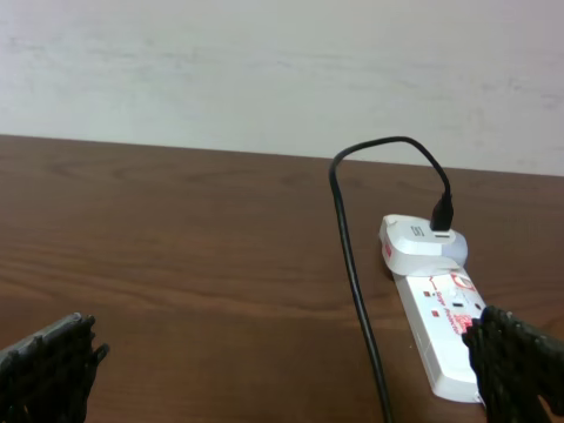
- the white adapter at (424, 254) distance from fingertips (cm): 26.8
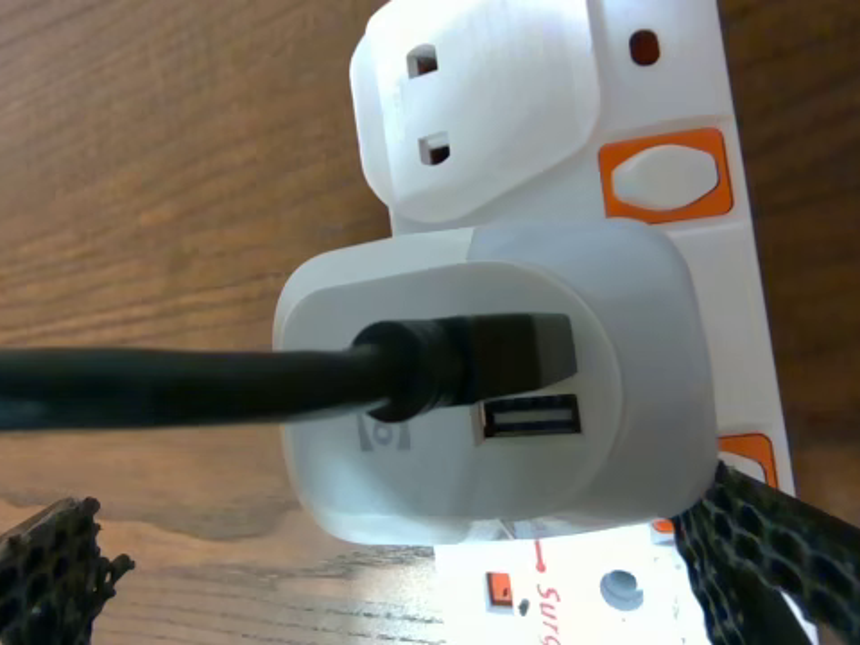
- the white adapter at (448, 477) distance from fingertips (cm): 2.0
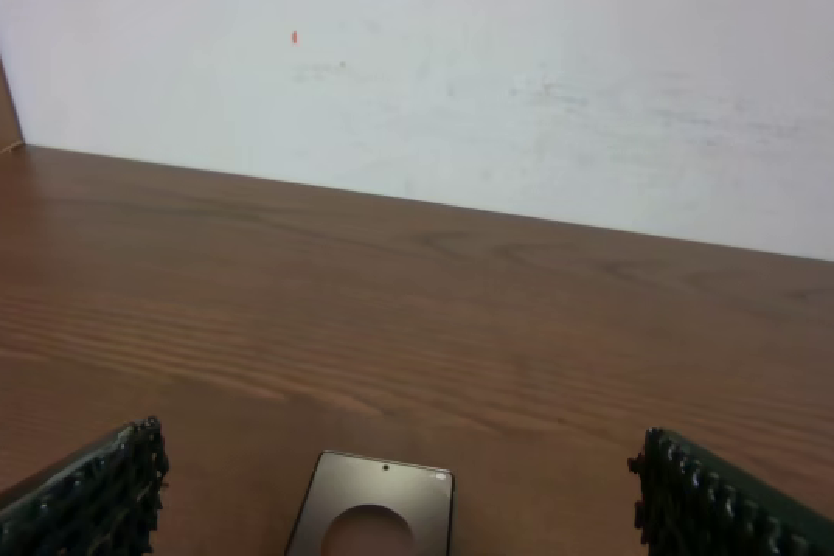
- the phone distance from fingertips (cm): 18.4
